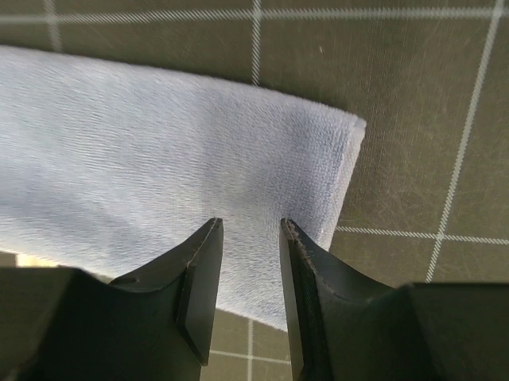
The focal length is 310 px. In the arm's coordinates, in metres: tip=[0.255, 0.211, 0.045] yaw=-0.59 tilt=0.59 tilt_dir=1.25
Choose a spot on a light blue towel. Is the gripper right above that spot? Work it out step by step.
Light blue towel: pixel (122, 155)
Going straight down, the gripper lands at: (255, 215)
Error right in the picture ≈ -0.073 m
Error up in the picture ≈ 0.030 m
Picture right, in the arm's axes = (cos(yaw), sin(yaw)) = (cos(-0.59), sin(-0.59)) = (0.831, -0.556)
Picture up, in the arm's axes = (-sin(yaw), cos(yaw)) = (0.556, 0.831)
Move = error right * picture right + error up * picture up = -0.073 * (0.831, -0.556) + 0.030 * (0.556, 0.831) = (-0.044, 0.066) m
New position = tip + move = (0.255, 0.211) + (-0.044, 0.066) = (0.211, 0.277) m
Distance to move = sqrt((-0.044)^2 + 0.066^2) = 0.079 m
Lined up (within 0.02 m)? 0.079 >= 0.02, so no
